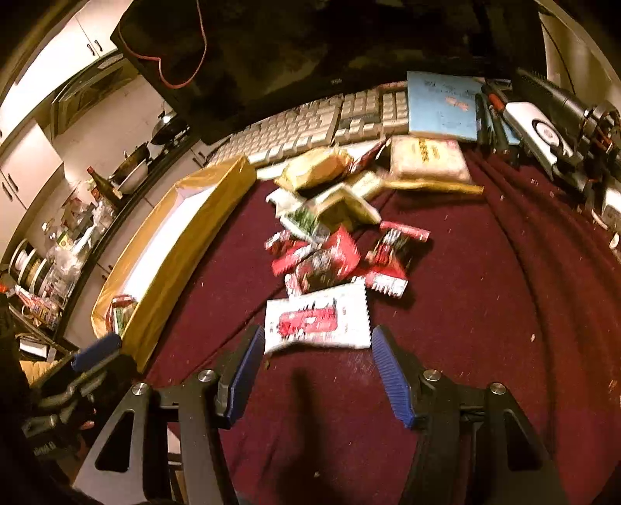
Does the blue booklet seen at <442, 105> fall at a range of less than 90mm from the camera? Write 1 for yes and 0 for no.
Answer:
0
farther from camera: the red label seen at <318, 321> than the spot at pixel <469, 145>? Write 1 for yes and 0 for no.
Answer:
0
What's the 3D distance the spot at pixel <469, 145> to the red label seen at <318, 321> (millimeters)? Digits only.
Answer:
221
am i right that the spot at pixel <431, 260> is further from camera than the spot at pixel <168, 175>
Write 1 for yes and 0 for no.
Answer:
0
